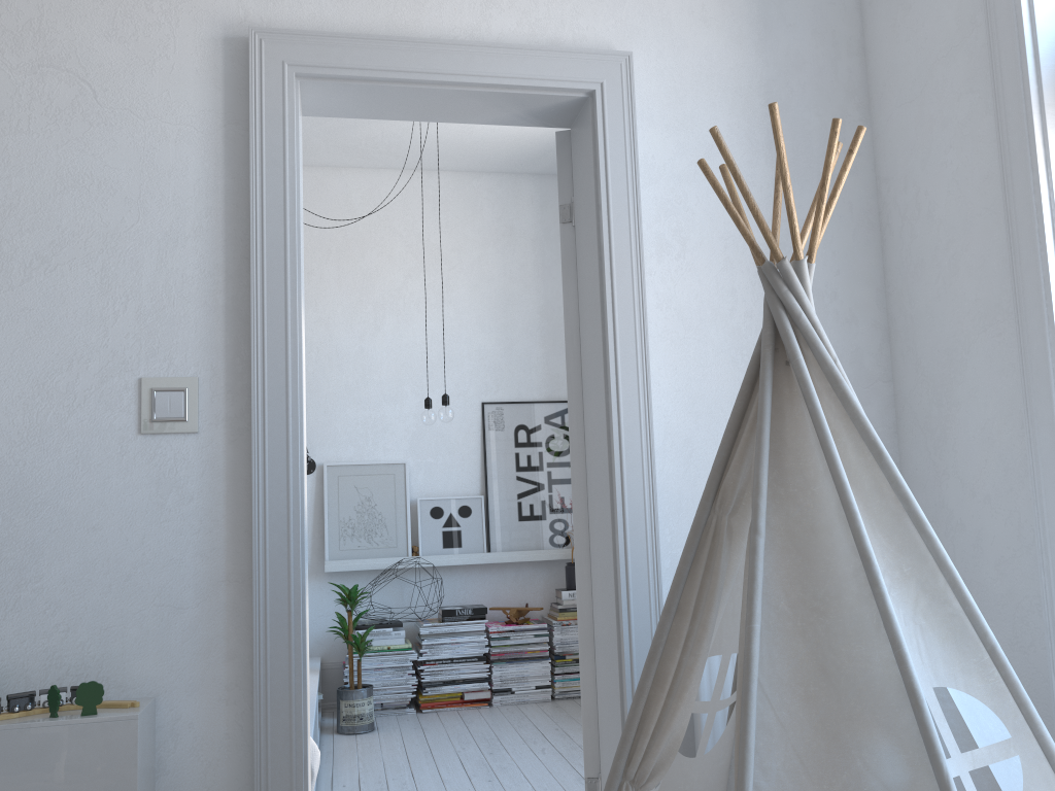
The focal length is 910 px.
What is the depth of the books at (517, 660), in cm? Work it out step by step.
Endpoints: (491, 661), (550, 658)
Physical size: about 30.8 cm
Size in the image = sqrt((550 - 491)^2 + (661 - 658)^2) = 59 px
Distance = focal length * physical size / size in the image = 910 * 30.8 / 59 = 475.1 cm
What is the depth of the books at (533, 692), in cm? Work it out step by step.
Endpoints: (514, 693), (551, 693)
Physical size: about 19.4 cm
Size in the image = 551 - 514 = 37 px
Distance = focal length * physical size / size in the image = 910 * 19.4 / 37 = 477.1 cm
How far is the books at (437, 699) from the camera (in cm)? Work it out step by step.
Endpoints: (419, 701), (461, 696)
Physical size: about 21.9 cm
Size in the image = sqrt((461 - 419)^2 + (701 - 696)^2) = 42 px
Distance = focal length * physical size / size in the image = 910 * 21.9 / 42 = 474.5 cm
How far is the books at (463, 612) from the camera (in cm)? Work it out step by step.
Endpoints: (438, 614), (487, 611)
Physical size: about 25.4 cm
Size in the image = sqrt((487 - 438)^2 + (614 - 611)^2) = 49 px
Distance = focal length * physical size / size in the image = 910 * 25.4 / 49 = 471.7 cm
